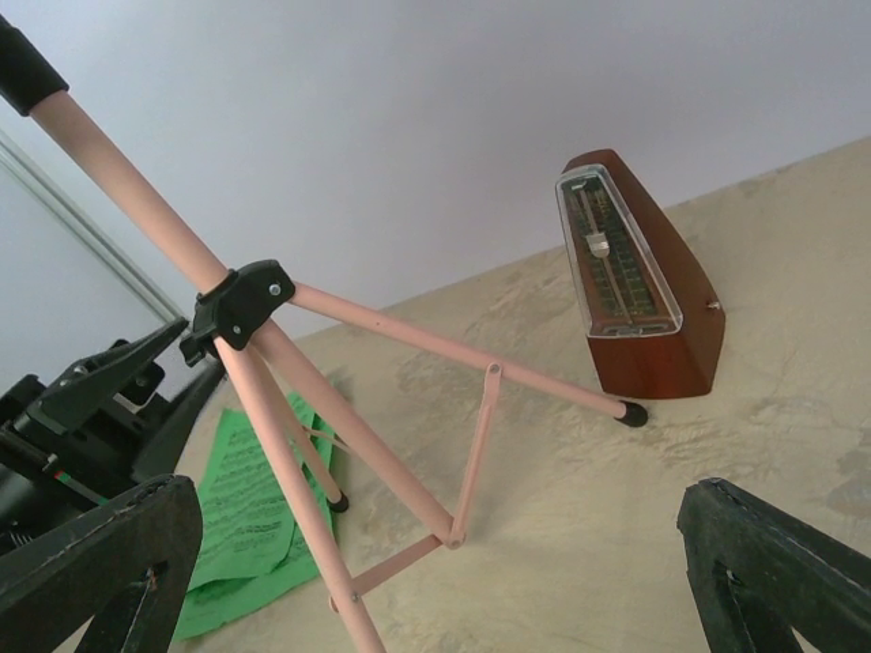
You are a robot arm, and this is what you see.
The camera sees the pink pole seen at x=309, y=298 at a depth of 30.0 cm.
The distance between the lens and the wooden metronome is 40.9 cm.
The wooden metronome has a width of 10.1 cm.
The maximum extent of the wooden metronome is roughly 19.9 cm.
